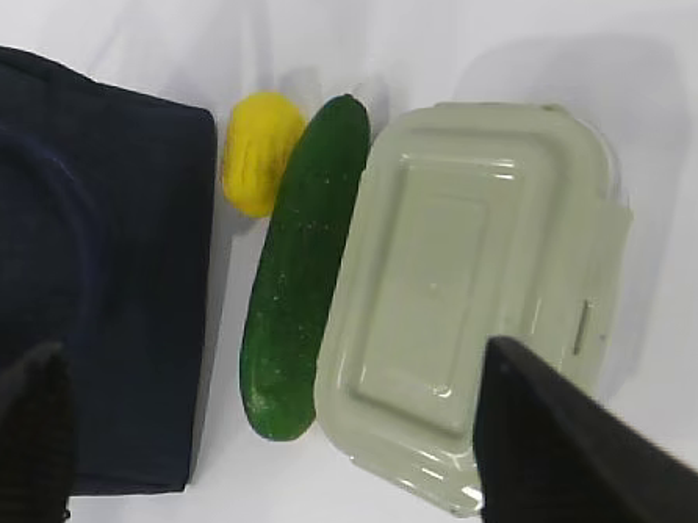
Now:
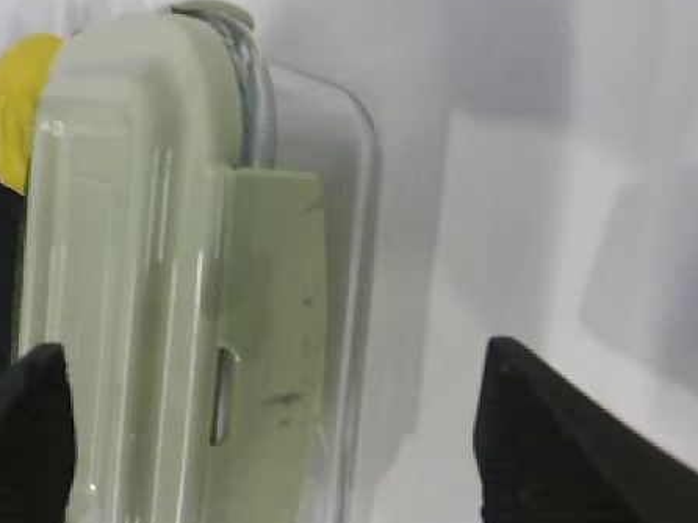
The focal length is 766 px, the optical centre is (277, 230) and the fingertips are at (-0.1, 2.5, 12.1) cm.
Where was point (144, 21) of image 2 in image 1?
[519, 110]
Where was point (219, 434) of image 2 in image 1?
[579, 349]
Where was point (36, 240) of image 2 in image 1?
[377, 233]
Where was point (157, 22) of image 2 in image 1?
[535, 113]
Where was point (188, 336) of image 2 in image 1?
[568, 292]
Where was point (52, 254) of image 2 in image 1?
[393, 243]
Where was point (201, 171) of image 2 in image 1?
[590, 201]
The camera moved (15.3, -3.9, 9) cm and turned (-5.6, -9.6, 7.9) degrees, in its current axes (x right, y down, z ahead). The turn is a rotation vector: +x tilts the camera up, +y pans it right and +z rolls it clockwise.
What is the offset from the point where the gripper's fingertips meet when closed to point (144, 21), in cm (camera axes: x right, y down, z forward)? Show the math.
Match in image 1: (519, 110)
Lens distortion: small
Corrected for the turn = (519, 110) rotated by (5.6, 9.6, -7.9) degrees = (650, -24)
Disparity in x = 650 - 144 = 506 px
Pixels from centre = 650 - 277 = 373 px
Depth = (focal length * move right - pixels from centre * move ahead) / disparity = (766 * 15.3 - 373 * 9) / 506 = (11719.8 - 3357) / 506 = 8362.8 / 506 = 16.5 cm
Right of the camera = (x - centre x) * depth / focal length = (144 - 277) * 16.5 / 766 = -2.9 cm
Down from the camera = (y - centre y) * depth / focal length = (21 - 230) * 16.5 / 766 = -4.5 cm
From the fingertips = (right, down, depth) - fingertips = (-2.9, -4.5, 16.5) - (-0.1, 2.5, 12.1) = (-2.8, -7.0, 4.4) cm
Is that point where the fingertips would close? no
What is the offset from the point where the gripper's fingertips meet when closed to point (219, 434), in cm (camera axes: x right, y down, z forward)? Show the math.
Match in image 1: (579, 349)
Lens distortion: small
Corrected for the turn = (579, 349) rotated by (5.6, 9.6, -7.9) degrees = (746, 225)
Disparity in x = 746 - 219 = 527 px
Pixels from centre = 746 - 277 = 469 px
Depth = (focal length * move right - pixels from centre * move ahead) / disparity = (766 * 15.3 - 469 * 9) / 527 = (11719.8 - 4221) / 527 = 7498.8 / 527 = 14.2 cm
Right of the camera = (x - centre x) * depth / focal length = (219 - 277) * 14.2 / 766 = -1.1 cm
Down from the camera = (y - centre y) * depth / focal length = (434 - 230) * 14.2 / 766 = 3.8 cm
From the fingertips = (right, down, depth) - fingertips = (-1.1, 3.8, 14.2) - (-0.1, 2.5, 12.1) = (-1.0, 1.3, 2.1) cm
Is that point where the fingertips would close? no
